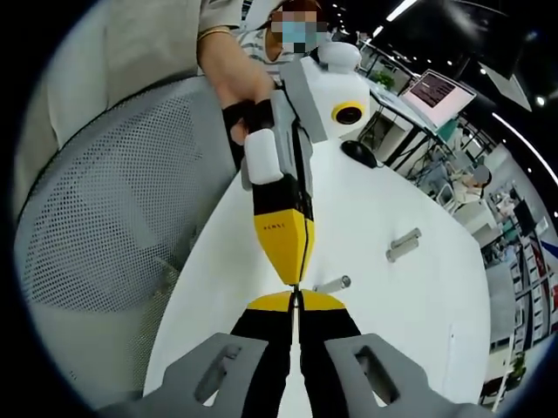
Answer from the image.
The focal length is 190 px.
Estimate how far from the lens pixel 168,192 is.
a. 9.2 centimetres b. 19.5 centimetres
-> b
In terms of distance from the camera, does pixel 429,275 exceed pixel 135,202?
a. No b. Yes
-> b
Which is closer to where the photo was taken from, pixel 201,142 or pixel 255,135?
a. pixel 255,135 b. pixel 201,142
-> a
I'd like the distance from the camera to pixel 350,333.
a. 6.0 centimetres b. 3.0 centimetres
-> a
